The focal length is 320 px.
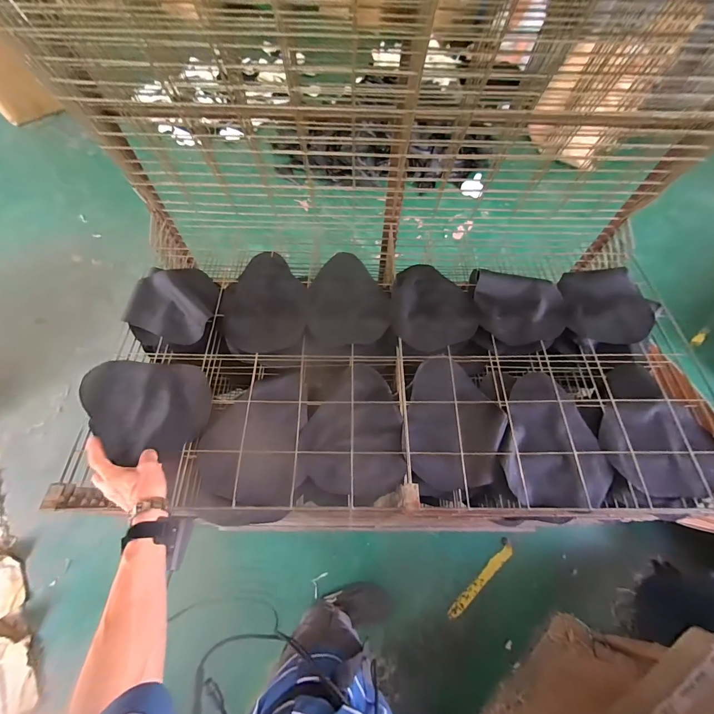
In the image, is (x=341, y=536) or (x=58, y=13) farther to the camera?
(x=341, y=536)

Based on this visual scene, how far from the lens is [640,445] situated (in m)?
0.634

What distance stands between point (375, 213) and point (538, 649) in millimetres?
1640

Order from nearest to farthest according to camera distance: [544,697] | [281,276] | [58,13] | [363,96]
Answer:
[58,13], [363,96], [281,276], [544,697]

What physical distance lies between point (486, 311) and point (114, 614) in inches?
30.85

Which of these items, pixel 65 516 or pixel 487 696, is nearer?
pixel 487 696

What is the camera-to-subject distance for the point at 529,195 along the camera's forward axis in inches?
30.79

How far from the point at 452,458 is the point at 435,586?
976 mm

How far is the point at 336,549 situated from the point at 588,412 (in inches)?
42.96

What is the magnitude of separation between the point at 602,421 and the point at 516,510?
252mm

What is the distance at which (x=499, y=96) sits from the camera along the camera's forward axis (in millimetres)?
607

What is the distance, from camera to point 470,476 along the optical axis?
1.883ft

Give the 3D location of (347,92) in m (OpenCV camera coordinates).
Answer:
(-0.019, -0.519, 0.634)

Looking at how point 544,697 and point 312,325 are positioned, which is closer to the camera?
point 312,325

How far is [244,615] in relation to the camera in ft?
3.730

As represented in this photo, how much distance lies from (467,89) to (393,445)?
67.9 cm

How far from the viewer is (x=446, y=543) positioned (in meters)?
1.299

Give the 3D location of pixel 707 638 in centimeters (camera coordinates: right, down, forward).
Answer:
(97.0, 78.0, 89.7)

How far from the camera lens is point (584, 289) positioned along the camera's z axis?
0.748 m

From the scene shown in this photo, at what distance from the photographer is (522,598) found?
1279mm

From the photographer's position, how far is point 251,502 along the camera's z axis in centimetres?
57.1

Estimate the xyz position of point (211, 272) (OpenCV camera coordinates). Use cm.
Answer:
(-43.4, -25.1, 96.4)

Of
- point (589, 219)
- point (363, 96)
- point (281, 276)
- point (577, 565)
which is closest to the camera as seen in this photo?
point (363, 96)
